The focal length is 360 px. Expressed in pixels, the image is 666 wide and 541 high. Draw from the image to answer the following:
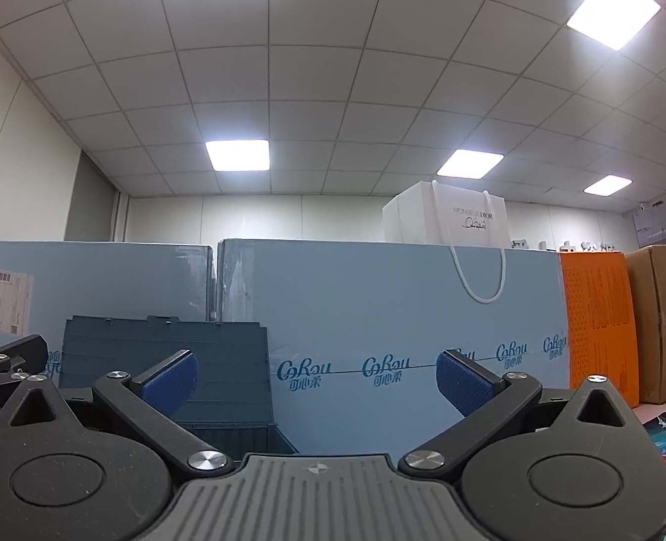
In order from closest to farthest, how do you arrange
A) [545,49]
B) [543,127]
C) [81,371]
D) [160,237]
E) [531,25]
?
[81,371] < [531,25] < [545,49] < [543,127] < [160,237]

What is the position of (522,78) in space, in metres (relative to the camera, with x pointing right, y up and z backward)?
(1.435, 1.425, -2.239)

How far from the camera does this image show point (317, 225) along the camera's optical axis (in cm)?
431.2

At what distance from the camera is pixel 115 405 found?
6.8cm

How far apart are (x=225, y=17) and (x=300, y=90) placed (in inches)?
34.88

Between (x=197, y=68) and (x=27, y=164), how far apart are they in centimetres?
154.1

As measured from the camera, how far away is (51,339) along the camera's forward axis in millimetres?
321

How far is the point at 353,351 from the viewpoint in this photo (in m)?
0.38

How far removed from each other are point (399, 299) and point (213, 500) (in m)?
0.37

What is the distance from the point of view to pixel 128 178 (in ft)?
11.94

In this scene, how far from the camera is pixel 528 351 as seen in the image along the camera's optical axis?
432 millimetres

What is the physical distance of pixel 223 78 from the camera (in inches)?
89.83

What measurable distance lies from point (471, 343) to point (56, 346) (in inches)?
18.83

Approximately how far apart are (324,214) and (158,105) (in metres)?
2.35

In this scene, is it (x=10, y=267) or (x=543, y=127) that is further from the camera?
(x=543, y=127)

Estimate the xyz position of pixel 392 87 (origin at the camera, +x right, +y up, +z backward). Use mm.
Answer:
(455, 1348, -2488)

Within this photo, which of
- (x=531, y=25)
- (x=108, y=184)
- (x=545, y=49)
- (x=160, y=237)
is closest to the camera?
(x=531, y=25)

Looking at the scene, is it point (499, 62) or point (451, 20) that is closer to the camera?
point (451, 20)

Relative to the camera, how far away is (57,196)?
2.54 m

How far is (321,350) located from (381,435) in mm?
115

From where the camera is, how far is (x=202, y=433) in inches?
11.49

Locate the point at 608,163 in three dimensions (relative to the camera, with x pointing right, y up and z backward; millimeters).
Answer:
(3314, 1245, -3379)

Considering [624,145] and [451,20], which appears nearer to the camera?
[451,20]
